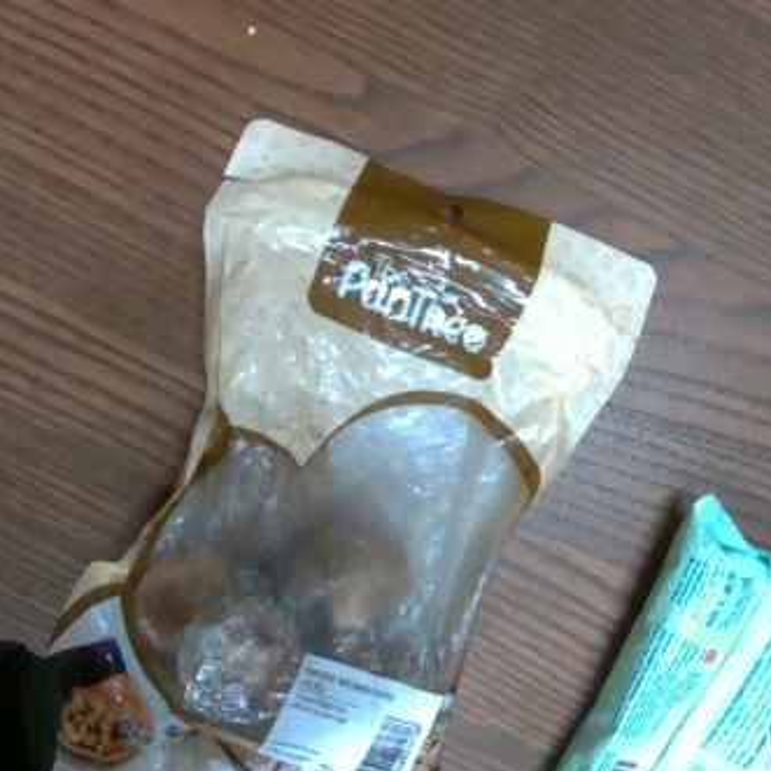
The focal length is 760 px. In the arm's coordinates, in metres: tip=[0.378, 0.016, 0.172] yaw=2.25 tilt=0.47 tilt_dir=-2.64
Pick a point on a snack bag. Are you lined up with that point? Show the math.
Snack bag: pixel (359, 467)
Where the gripper would land: (366, 530)
Gap right in the image ~ -0.002 m
Gap up in the image ~ 0.020 m
Image right, in the arm's axes = (cos(yaw), sin(yaw)) = (cos(2.25), sin(2.25)) = (-0.628, 0.778)
Image up, in the arm's axes = (-sin(yaw), cos(yaw)) = (-0.778, -0.628)
Move = gap right * image right + gap up * image up = -0.002 * (-0.628, 0.778) + 0.020 * (-0.778, -0.628) = (-0.014, -0.014) m
New position = tip + move = (0.378, 0.016) + (-0.014, -0.014) = (0.364, 0.002) m
Distance to move = sqrt((-0.014)**2 + (-0.014)**2) = 0.01980 m
Lined up (within 0.02 m)? 0.01980 < 0.02, so yes
